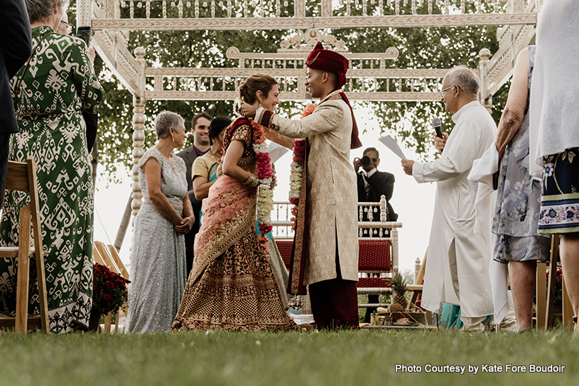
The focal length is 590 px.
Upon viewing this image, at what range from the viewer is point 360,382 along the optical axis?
1.21 m

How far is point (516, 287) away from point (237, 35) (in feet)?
38.4

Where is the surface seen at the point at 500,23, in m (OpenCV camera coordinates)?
(2.59, -2.08, 7.29)

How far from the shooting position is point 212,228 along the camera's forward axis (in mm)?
4449

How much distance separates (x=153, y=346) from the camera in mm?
2010

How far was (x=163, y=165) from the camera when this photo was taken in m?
5.53

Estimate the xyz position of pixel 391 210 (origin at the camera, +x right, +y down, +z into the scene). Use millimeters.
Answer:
(1504, 251, 8711)

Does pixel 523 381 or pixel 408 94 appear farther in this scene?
pixel 408 94

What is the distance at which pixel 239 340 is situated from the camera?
7.38 ft

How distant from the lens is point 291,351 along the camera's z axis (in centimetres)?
172

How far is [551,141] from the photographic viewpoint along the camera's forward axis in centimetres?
274

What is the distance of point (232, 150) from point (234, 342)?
2.39 metres

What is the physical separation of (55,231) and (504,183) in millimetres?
2729

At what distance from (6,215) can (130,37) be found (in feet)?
36.4

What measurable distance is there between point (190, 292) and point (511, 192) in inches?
91.6

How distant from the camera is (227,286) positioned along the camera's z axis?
429 cm

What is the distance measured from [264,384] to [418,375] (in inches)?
15.2

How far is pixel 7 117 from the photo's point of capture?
2.93 meters

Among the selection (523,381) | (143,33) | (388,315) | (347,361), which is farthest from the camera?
(143,33)

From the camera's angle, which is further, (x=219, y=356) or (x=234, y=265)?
(x=234, y=265)

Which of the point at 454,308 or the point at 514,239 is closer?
the point at 514,239

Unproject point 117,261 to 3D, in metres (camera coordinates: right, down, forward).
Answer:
(-2.52, 1.01, 8.68)

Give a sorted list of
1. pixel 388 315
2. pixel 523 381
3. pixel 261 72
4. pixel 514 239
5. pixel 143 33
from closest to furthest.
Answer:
pixel 523 381, pixel 514 239, pixel 388 315, pixel 261 72, pixel 143 33
